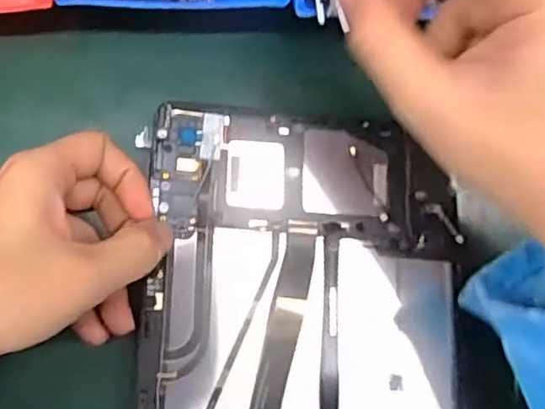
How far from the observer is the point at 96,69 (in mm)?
324

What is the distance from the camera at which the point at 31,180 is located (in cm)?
25.1

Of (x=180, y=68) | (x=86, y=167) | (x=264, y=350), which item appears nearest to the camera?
(x=86, y=167)

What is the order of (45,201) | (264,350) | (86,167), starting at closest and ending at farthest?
(45,201)
(86,167)
(264,350)

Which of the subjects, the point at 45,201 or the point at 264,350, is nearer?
the point at 45,201

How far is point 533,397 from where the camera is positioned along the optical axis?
298 mm

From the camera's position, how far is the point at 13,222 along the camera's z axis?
23.9 cm

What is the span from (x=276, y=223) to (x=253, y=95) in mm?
83

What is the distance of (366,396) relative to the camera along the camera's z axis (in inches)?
15.19

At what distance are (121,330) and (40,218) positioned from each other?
0.242 ft

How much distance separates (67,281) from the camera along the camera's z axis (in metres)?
0.243

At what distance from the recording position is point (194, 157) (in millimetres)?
308

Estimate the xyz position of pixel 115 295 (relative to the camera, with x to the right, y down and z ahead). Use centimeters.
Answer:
(-7.6, 4.3, 29.0)

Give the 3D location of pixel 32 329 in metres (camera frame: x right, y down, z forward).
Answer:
(-0.097, 0.051, 0.239)

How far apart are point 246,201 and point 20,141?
0.129 meters

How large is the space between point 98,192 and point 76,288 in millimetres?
70

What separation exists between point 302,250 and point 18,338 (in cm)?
14.2

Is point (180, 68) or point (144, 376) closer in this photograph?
point (144, 376)

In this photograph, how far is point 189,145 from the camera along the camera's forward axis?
30.7 cm

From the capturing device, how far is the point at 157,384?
29.7 centimetres

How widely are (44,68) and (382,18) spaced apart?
18.4cm

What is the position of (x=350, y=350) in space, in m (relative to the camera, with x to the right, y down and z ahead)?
(0.040, 0.080, 0.387)
